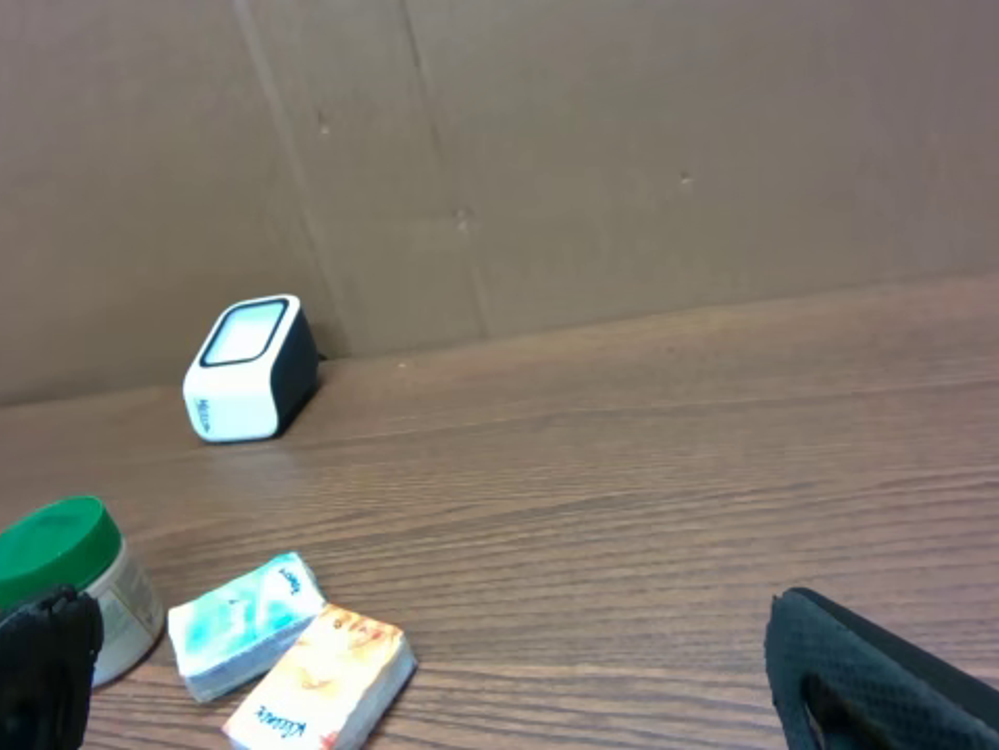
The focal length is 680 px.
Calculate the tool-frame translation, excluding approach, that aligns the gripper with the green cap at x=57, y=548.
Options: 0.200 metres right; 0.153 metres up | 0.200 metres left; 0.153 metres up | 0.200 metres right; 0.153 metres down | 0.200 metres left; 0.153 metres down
0.200 metres left; 0.153 metres down
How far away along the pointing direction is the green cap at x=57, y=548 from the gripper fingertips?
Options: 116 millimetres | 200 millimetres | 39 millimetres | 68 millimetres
200 millimetres
